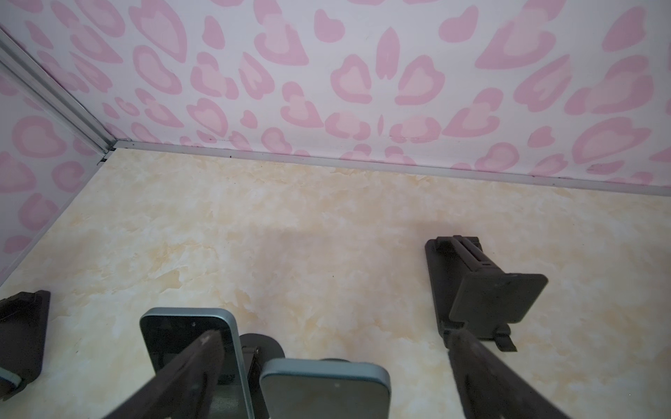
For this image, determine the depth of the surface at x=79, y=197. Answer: 426 mm
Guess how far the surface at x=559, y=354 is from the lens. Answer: 251 mm
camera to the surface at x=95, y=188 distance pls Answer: 434 mm
